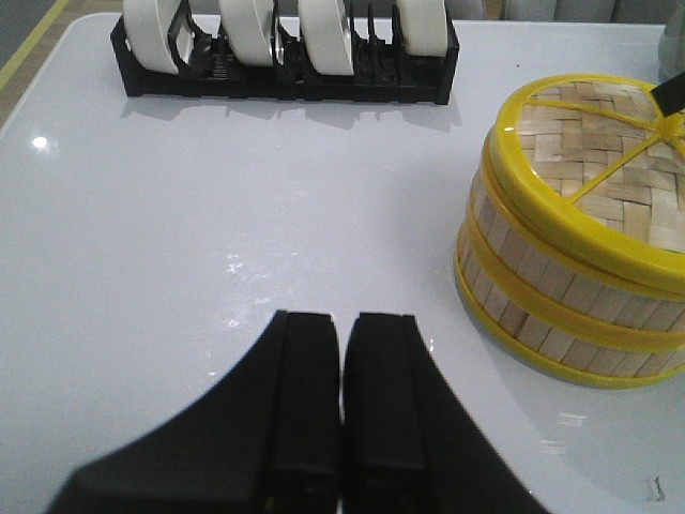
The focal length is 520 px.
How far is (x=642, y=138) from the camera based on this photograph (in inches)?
14.62

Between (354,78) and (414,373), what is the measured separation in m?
0.595

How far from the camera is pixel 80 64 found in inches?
27.27

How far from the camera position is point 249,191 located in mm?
546

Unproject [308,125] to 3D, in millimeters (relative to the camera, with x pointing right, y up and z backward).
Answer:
(-41, 128, -626)

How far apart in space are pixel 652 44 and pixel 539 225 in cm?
62.0

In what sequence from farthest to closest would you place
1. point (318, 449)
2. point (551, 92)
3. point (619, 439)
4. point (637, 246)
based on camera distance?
point (551, 92), point (619, 439), point (637, 246), point (318, 449)

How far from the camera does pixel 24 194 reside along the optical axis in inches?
20.87

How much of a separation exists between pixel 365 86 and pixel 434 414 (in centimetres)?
60.0

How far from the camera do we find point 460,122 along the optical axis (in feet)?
2.102

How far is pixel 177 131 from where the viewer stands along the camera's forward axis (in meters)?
0.609

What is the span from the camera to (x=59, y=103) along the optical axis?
634 millimetres

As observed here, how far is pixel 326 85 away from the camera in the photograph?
0.644 metres

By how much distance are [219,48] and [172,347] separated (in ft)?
1.422

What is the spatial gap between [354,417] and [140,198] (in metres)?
0.498

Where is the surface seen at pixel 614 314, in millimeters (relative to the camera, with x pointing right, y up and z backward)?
(179, -54, -349)

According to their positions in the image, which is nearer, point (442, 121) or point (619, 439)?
point (619, 439)

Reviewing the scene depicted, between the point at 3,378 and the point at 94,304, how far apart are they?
82 millimetres

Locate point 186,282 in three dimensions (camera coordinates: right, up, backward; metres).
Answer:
(-0.138, -0.043, -0.464)

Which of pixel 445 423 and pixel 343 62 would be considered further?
pixel 343 62

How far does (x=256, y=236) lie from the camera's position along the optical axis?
1.654 ft

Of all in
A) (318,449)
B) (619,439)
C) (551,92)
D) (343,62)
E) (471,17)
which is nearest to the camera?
(318,449)
